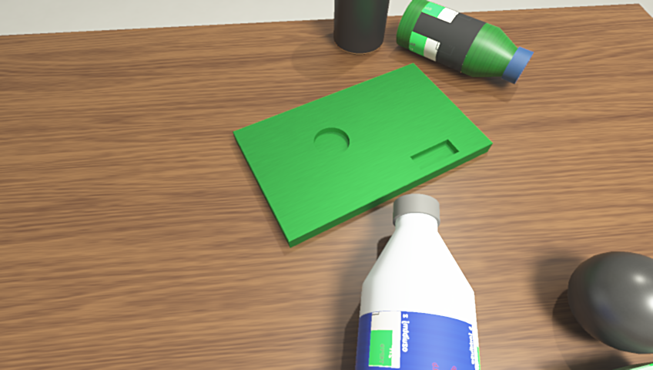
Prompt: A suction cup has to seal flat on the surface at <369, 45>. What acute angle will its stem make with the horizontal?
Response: 0°

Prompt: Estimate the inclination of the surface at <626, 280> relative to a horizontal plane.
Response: 36°

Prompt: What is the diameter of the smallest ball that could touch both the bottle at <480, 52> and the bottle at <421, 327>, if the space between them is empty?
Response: 16 centimeters

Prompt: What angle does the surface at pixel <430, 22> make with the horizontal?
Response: 40°

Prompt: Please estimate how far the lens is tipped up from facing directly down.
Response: 32°

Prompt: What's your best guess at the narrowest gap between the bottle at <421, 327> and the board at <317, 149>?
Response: 2 centimeters

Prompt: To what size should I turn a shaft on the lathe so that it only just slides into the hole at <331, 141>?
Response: 3 centimeters

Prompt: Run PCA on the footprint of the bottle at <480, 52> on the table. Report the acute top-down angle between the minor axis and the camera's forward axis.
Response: 36°

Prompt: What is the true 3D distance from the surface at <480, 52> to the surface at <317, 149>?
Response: 17 centimeters

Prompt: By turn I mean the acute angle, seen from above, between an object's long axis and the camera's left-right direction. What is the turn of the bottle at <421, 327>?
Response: 82°

